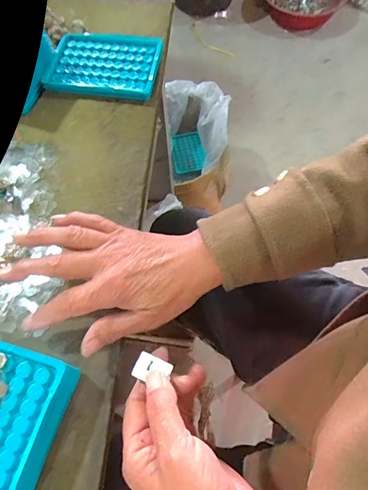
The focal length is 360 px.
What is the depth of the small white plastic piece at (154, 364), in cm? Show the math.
Endpoints: (136, 360), (169, 376)
True size ≈ 2.7 cm
Size in pixels = √((169 − 136)² + (376 − 360)²) = 37 px
Distance = focal length × true size / size in pixels = 360 × 2.7 / 37 = 26.3 cm
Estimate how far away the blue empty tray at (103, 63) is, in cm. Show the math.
Endpoints: (53, 58), (158, 70)
True size ≈ 13.1 cm
Size in pixels = √((158 − 53)² + (70 − 58)²) = 106 px
Distance = focal length × true size / size in pixels = 360 × 13.1 / 106 = 44.5 cm
